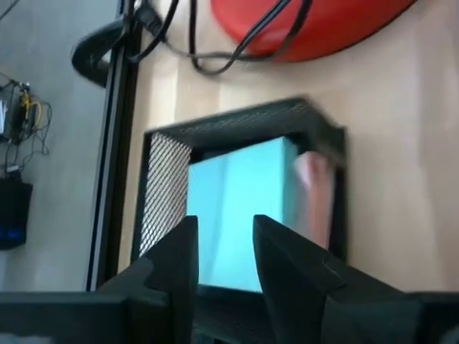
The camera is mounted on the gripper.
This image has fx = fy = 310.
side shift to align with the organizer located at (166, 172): Left 3.1 cm
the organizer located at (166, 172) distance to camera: 20.2 cm
